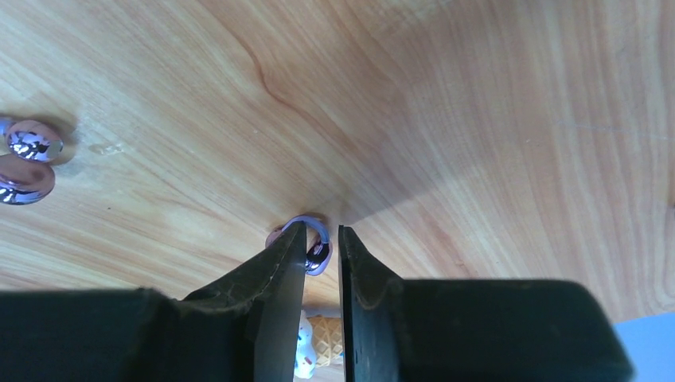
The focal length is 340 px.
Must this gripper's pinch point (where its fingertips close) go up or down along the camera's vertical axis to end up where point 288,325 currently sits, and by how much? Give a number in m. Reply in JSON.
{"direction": "down", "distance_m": 0.025}

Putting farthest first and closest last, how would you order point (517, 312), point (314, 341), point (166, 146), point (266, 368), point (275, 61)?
point (314, 341)
point (166, 146)
point (275, 61)
point (266, 368)
point (517, 312)

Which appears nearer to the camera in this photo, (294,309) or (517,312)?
(517,312)

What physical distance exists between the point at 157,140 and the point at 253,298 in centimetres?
7.2

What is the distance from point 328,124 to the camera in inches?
4.43

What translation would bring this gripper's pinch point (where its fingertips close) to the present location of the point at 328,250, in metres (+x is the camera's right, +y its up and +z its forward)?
(0.003, -0.011, 0.010)

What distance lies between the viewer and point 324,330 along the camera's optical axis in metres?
0.213

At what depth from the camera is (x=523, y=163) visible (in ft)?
0.436

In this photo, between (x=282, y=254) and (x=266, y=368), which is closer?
(x=266, y=368)

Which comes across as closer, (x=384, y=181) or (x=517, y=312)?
(x=517, y=312)

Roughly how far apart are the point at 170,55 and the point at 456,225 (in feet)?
0.446

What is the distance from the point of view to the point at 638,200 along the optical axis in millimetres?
157

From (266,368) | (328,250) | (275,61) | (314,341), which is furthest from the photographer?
(314,341)

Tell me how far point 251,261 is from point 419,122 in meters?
0.069

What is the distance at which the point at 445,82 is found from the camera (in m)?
0.103

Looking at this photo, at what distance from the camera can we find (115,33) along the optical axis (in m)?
0.086

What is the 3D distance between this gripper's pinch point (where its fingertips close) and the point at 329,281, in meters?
0.062

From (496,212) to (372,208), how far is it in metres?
0.059

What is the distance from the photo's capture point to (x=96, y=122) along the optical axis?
106 millimetres

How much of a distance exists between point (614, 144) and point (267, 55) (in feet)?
0.428

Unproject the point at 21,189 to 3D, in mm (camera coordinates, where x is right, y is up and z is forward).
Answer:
(-98, 0, 106)

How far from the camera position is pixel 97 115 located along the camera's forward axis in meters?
0.104

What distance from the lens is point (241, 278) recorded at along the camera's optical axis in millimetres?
86

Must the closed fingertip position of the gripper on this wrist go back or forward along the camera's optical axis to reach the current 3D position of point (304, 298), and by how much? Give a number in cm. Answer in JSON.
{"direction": "forward", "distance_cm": 6.4}

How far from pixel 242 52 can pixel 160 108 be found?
3.3 centimetres

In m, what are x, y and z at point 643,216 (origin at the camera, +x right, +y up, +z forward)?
(0.154, -0.014, 0.168)

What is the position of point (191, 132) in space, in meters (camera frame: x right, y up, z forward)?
(-0.047, 0.018, 0.111)
